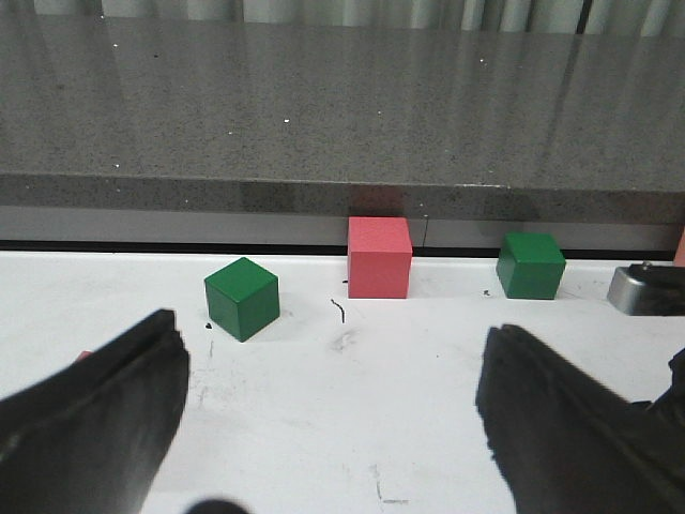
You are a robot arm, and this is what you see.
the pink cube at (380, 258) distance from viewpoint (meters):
0.498
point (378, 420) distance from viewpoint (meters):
0.414
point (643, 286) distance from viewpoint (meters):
0.317
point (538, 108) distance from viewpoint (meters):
0.711
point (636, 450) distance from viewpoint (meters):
0.069
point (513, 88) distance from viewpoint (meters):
0.775
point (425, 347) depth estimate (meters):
0.479
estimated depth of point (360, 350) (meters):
0.474
